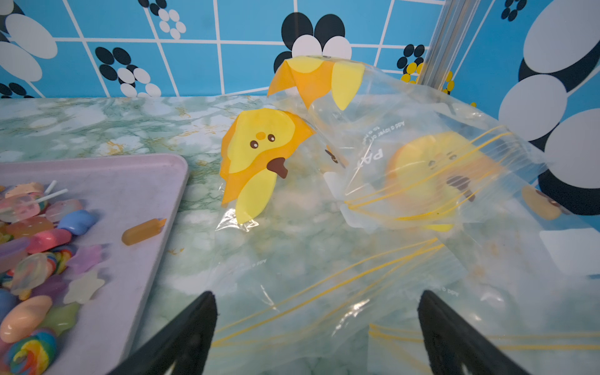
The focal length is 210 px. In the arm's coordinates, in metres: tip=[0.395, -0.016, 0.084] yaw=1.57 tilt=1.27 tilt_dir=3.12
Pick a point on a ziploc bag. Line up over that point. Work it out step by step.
Ziploc bag: pixel (315, 277)
Spot straight below the gripper: (306, 341)
Offset right in the image ≈ 0.007 m
Offset up in the image ≈ 0.041 m
Image right, in the arm's axes = (cos(yaw), sin(yaw)) = (cos(1.57), sin(1.57)) = (0.001, 1.000)
Image up, in the arm's axes = (-sin(yaw), cos(yaw)) = (-1.000, 0.001)
Move = offset right * image right + offset up * image up = 0.007 * (0.001, 1.000) + 0.041 * (-1.000, 0.001) = (-0.041, 0.007) m
New position = tip + move = (0.395, -0.016) + (-0.041, 0.007) = (0.354, -0.009) m
Length of the move = sqrt((-0.041)^2 + 0.007^2) = 0.042 m
Lined up already (within 0.02 m)? 0.042 >= 0.02, so no
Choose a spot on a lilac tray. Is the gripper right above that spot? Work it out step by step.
Lilac tray: pixel (130, 189)
Spot straight below the gripper: (306, 341)
Offset right in the image ≈ -0.184 m
Offset up in the image ≈ 0.116 m
Image right, in the arm's axes = (cos(yaw), sin(yaw)) = (cos(1.57), sin(1.57)) = (0.001, 1.000)
Image up, in the arm's axes = (-sin(yaw), cos(yaw)) = (-1.000, 0.001)
Move = offset right * image right + offset up * image up = -0.184 * (0.001, 1.000) + 0.116 * (-1.000, 0.001) = (-0.116, -0.184) m
New position = tip + move = (0.395, -0.016) + (-0.116, -0.184) = (0.279, -0.200) m
Length of the move = sqrt((-0.116)^2 + (-0.184)^2) = 0.218 m
Lined up (within 0.02 m)? 0.218 >= 0.02, so no
